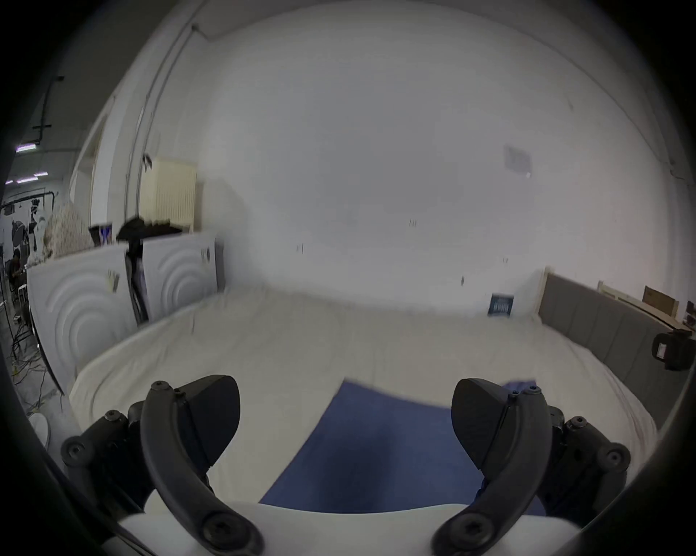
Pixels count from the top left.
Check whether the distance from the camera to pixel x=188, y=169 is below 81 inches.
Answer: yep
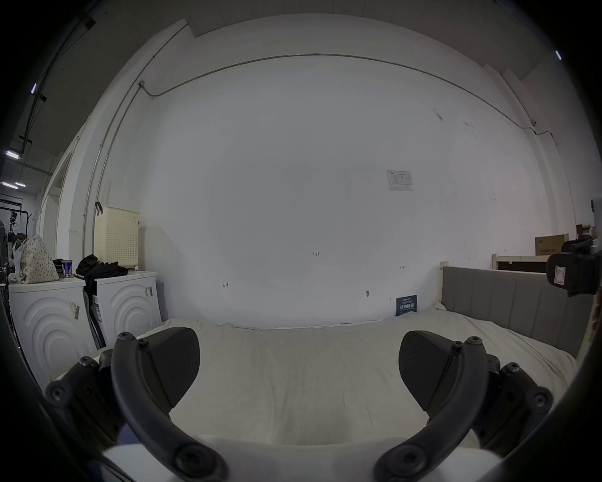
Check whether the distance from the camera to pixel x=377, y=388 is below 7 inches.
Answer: nope
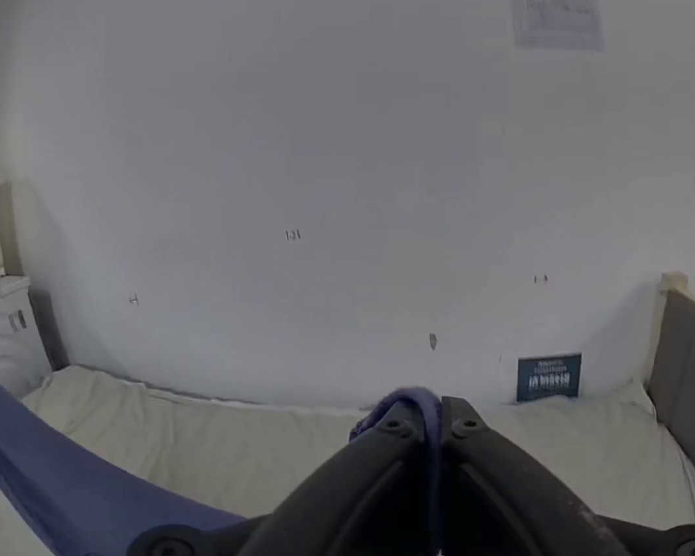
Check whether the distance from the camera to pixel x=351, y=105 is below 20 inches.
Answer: nope
